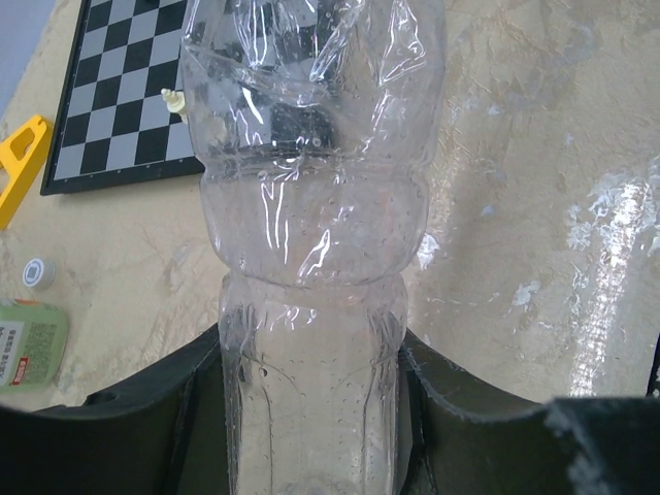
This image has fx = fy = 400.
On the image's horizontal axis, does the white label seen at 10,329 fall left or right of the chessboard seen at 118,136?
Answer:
left
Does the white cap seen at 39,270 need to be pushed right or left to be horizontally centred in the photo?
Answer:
right
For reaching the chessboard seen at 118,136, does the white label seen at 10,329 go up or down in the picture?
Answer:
up
